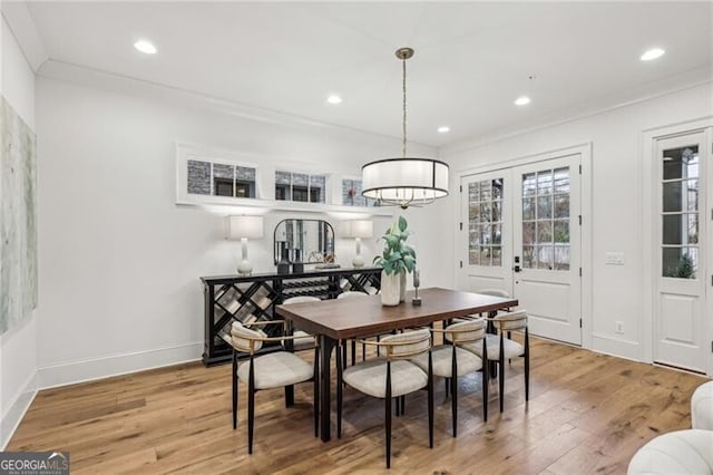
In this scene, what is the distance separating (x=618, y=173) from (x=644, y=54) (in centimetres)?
133

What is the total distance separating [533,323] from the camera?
488 centimetres

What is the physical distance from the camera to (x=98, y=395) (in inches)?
122

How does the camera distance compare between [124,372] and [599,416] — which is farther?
[124,372]

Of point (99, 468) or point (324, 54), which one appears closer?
point (99, 468)

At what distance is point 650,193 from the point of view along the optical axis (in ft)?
12.4

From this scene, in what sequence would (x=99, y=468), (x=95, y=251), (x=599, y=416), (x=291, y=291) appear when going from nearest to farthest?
(x=99, y=468)
(x=599, y=416)
(x=95, y=251)
(x=291, y=291)

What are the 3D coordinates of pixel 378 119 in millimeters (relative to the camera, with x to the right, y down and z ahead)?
(287, -1551, 4793)

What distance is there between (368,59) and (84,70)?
2596mm

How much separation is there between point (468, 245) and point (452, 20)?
3772 mm

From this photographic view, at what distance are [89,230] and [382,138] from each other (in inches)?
153

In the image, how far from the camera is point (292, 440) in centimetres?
239

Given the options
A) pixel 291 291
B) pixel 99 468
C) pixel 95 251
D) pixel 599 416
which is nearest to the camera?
pixel 99 468

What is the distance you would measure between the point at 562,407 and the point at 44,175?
4.80m

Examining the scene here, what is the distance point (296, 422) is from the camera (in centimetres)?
263

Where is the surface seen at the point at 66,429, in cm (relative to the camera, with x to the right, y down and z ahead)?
(-202, 134, 253)

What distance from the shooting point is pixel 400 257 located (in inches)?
113

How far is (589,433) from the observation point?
8.09 ft

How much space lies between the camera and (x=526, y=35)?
2.80 metres

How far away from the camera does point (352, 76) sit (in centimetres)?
350

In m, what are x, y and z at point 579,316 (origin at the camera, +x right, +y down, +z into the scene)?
(2.69, 0.95, 4.37)

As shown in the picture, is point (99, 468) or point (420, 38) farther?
point (420, 38)

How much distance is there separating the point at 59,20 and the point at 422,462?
387cm
